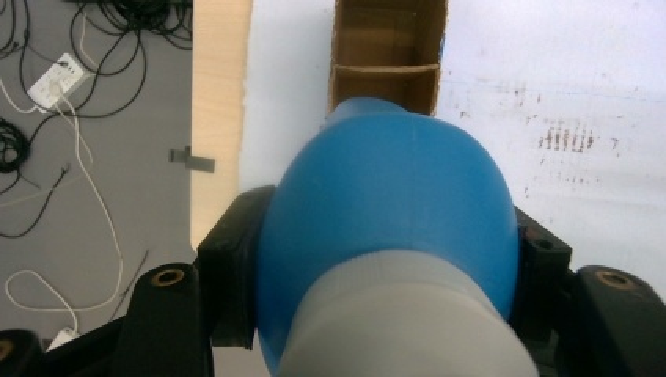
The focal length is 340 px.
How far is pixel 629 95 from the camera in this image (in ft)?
1.489

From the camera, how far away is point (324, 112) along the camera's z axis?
19.08 inches

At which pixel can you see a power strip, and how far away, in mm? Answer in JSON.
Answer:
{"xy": [55, 77], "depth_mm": 1166}

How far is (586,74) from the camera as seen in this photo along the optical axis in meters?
0.452

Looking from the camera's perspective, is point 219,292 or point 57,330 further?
point 57,330

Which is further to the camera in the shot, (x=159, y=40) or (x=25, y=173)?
(x=25, y=173)

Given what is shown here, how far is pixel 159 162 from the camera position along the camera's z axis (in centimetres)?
120.3

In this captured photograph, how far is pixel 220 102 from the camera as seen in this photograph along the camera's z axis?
503 mm

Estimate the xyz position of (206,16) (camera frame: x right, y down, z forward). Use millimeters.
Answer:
(-180, -245, 480)

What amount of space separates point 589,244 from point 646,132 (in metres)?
0.170

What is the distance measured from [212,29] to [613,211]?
2.067 ft

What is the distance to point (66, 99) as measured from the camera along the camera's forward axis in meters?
1.180

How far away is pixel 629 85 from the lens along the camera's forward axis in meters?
0.452

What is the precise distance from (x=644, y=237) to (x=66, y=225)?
165.4 cm

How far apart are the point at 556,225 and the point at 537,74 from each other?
217mm

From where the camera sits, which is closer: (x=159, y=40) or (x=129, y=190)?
(x=159, y=40)

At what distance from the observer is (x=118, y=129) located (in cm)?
119.1

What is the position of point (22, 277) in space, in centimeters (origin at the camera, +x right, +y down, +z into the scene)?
(-122.0, 34.6, 133.0)
